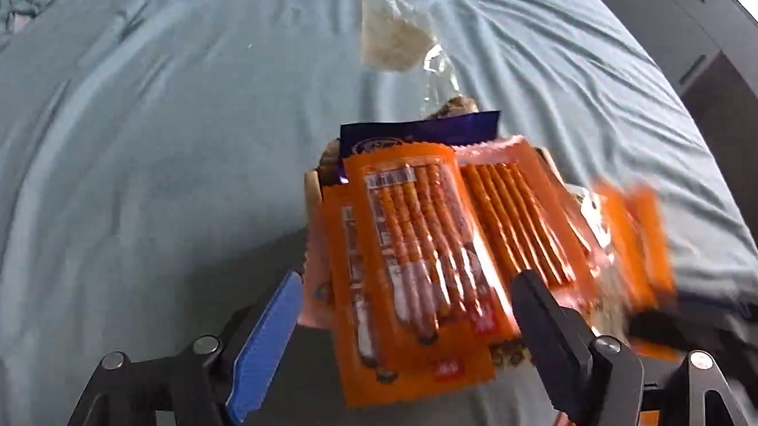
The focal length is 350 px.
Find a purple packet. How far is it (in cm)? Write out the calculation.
Position in the image: (418, 133)
Endpoints: (340, 141), (498, 125)
Span in pixels = √((498 − 340)² + (141 − 125)²) = 159 px
Physical span ≈ 10.3 cm
Distance = focal length × physical span ÷ span in pixels = 350 × 10.3 ÷ 159 = 22.7 cm
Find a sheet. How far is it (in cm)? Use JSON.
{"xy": [127, 133], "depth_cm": 26.4}
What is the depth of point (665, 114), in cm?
48.6
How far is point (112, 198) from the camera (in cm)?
22.9
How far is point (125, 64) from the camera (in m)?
0.302
